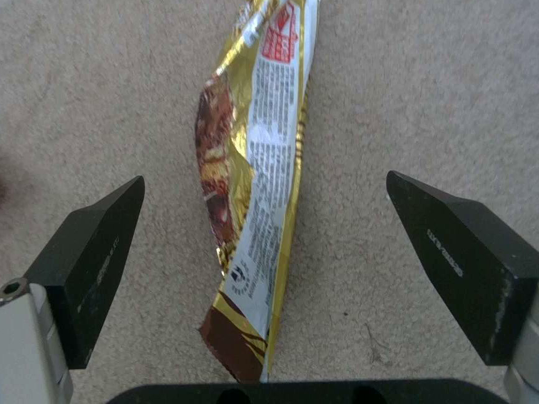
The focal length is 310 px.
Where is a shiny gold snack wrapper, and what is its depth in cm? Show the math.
Position in the image: (252, 167)
Edge pixels: (199, 170), (300, 181)
Size in pixels = sqrt((300 - 199)**2 + (181 - 170)**2) = 102 px
Actual size ~ 6.2 cm
Depth = focal length * actual size / size in pixels = 310 * 6.2 / 102 = 18.8 cm
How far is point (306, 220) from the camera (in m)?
0.196
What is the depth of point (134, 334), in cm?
19.1
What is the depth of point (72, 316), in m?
0.078
